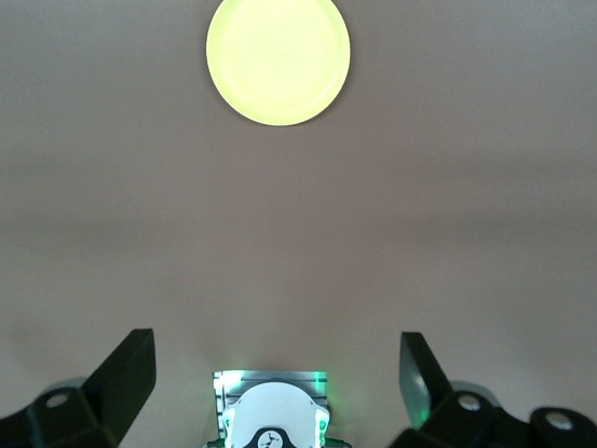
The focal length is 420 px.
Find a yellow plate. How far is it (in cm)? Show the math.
Pixel: (279, 40)
Opposite edges: (206, 50), (349, 50)
Apparent size = 349 - 206 = 143 px
Real size ≈ 18.4 cm
Depth = focal length · real size / apparent size = 420 · 18.4 / 143 = 54.0 cm
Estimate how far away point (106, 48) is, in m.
0.55
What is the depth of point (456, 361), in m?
0.70
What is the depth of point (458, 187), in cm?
60.5
